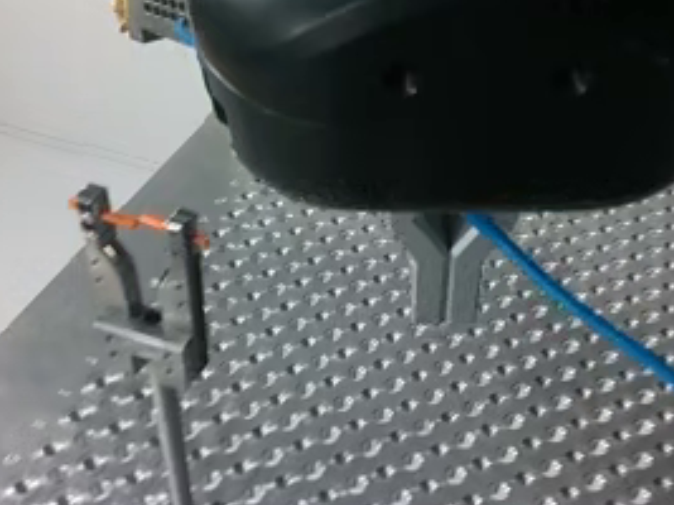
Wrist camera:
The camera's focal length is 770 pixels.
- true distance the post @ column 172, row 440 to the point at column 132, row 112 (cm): 131
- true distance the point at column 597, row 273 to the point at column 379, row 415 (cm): 17
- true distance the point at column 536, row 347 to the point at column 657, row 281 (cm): 10
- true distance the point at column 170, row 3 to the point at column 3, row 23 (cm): 138
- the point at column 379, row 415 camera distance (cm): 36
